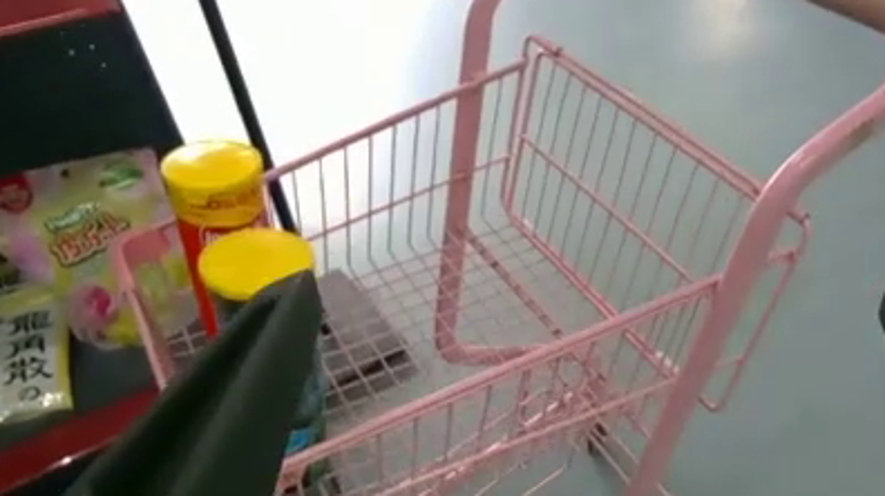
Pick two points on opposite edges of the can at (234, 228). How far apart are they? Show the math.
Actual size ~ 6.5 cm
Endpoints: (181, 244), (267, 220)
Size in pixels = sqrt((267 - 181)**2 + (244 - 220)**2) = 89 px
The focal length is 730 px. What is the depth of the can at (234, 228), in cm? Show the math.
Depth = focal length * actual size / size in pixels = 730 * 6.5 / 89 = 53.3 cm
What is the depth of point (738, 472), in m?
1.25
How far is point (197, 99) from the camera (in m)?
2.11
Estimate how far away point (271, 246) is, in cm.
44.5
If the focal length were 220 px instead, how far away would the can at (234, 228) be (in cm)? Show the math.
Depth = focal length * actual size / size in pixels = 220 * 6.5 / 89 = 16.1 cm
